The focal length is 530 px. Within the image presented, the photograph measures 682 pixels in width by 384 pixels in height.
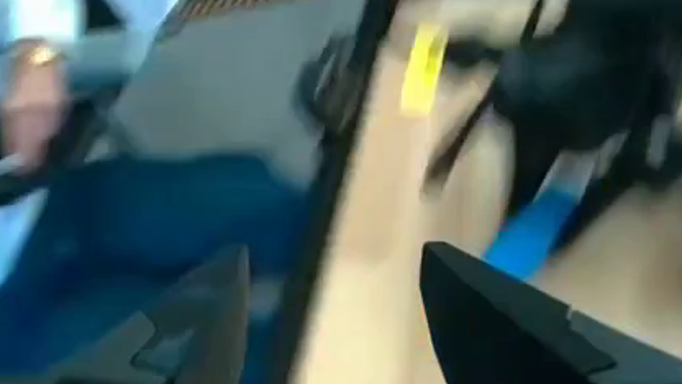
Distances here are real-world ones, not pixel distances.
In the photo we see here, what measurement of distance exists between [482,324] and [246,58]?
1939 mm

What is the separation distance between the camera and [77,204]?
0.82 m

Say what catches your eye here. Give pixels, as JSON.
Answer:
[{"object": "person", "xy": [33, 110]}]

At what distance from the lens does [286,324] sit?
0.36 meters

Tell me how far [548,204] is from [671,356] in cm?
26.5

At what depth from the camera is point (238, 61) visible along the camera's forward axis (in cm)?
192.5

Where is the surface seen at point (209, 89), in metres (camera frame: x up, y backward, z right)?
(0.380, -1.922, -0.490)

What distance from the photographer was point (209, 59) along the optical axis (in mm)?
2024

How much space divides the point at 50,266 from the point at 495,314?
0.81m

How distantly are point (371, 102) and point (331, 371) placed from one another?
8.60 inches

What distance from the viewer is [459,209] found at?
1.187ft

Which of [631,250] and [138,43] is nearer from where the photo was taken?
[631,250]

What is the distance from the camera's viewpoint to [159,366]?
0.06 metres

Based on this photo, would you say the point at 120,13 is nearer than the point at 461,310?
No

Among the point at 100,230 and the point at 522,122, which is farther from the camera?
the point at 100,230

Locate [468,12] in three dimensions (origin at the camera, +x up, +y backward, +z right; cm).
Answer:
(15.0, -45.6, 10.5)

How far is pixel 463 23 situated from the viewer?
0.45m

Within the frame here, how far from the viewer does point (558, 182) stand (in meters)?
0.32
